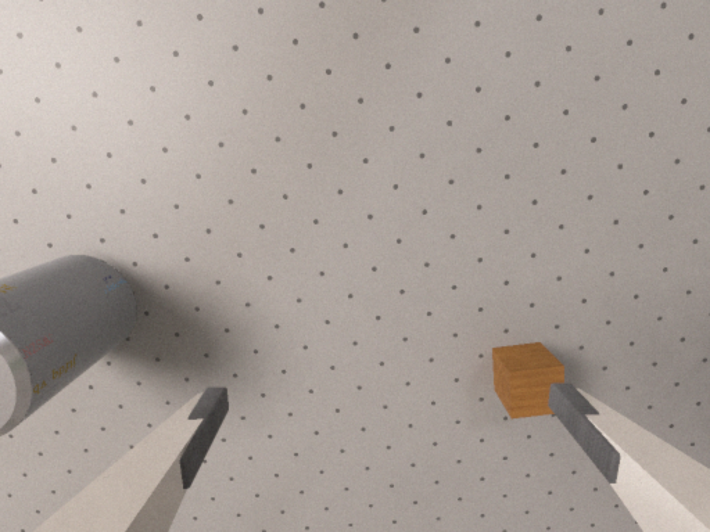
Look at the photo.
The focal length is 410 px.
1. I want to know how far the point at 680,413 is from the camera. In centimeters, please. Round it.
The camera is 33 cm from the point at 680,413.
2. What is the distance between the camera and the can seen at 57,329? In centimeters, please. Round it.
22 cm.
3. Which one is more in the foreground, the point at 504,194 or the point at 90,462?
Going with the point at 504,194.
